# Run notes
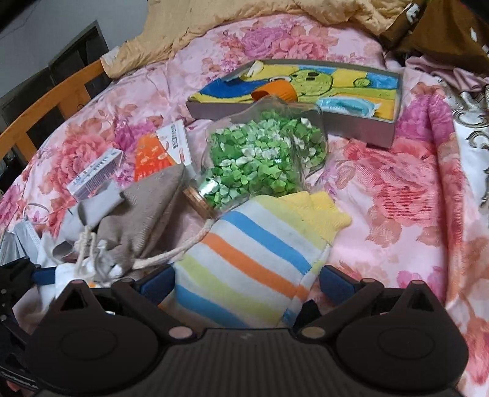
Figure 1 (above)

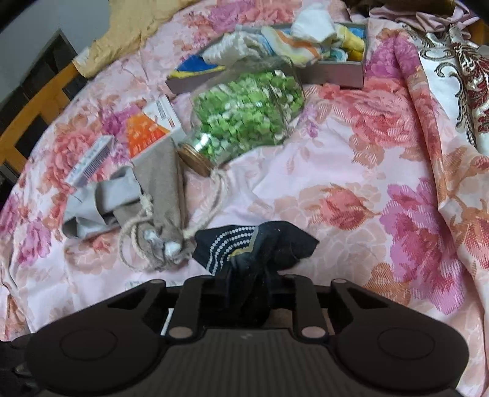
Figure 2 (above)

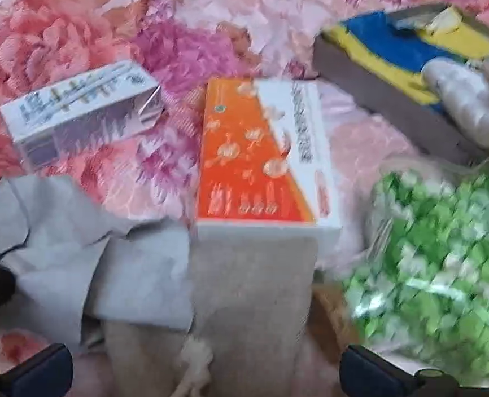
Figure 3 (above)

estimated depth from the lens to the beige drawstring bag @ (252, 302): 0.19 m.
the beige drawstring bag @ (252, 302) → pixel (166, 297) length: 0.04 m.
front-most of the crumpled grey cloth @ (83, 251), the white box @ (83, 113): The crumpled grey cloth.
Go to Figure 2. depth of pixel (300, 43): 0.23 m.
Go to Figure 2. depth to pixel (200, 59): 0.42 m.
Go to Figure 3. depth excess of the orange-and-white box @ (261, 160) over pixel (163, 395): 0.08 m.
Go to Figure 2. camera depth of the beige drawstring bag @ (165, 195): 0.20 m.
